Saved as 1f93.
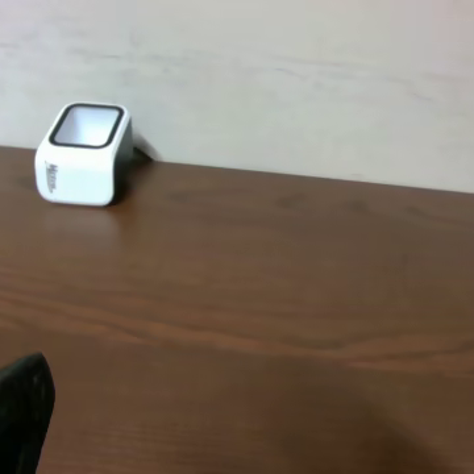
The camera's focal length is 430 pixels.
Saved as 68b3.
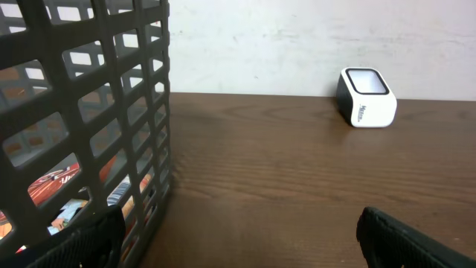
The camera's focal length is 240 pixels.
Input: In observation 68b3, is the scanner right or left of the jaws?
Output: Right.
